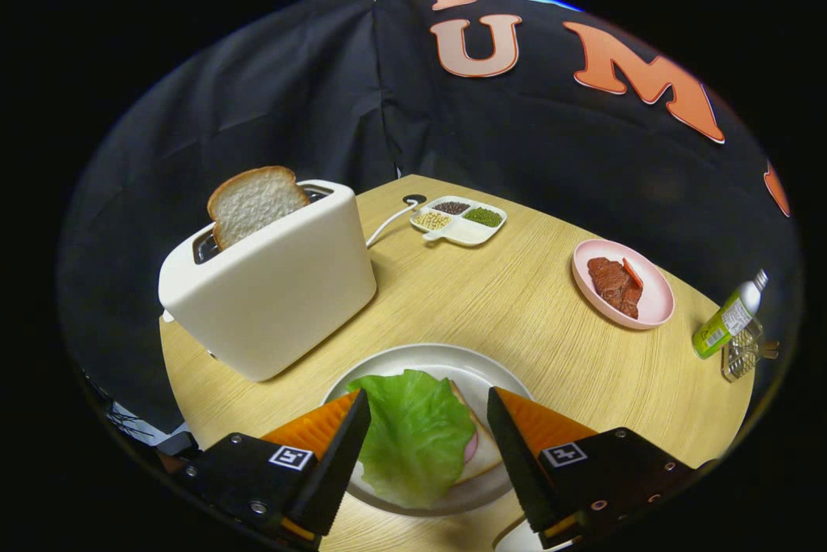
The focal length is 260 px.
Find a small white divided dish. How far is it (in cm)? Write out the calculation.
Location: (458, 219)
Edges: (414, 214), (500, 227)
Apparent span = √((500 − 414)² + (227 − 214)²) = 87 px
Real span ≈ 16.5 cm
Depth = focal length × real span / apparent span = 260 × 16.5 / 87 = 49.3 cm
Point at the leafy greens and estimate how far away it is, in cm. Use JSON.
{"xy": [415, 436], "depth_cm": 17.4}
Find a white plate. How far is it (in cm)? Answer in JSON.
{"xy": [430, 362], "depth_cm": 24.7}
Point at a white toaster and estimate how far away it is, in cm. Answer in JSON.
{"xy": [274, 288], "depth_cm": 18.8}
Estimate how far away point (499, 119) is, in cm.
53.8
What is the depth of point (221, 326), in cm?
15.8
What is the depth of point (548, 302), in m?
0.324
